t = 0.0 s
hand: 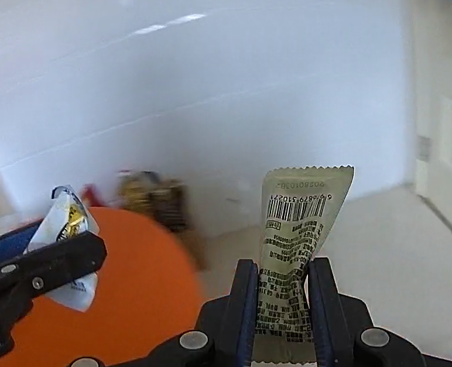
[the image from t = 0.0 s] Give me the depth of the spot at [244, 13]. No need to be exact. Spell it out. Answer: Forty-one inches
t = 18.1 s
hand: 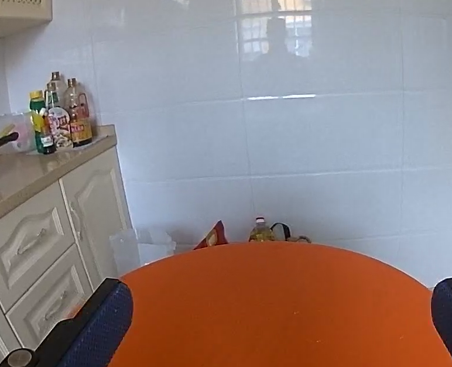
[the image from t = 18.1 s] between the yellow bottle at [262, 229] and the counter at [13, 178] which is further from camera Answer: The yellow bottle
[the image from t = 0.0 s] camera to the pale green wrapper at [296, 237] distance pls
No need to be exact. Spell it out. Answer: Five inches
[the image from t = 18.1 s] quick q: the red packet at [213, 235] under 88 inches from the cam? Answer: Yes
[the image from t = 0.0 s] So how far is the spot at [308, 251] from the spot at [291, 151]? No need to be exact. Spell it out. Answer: Forty-eight inches
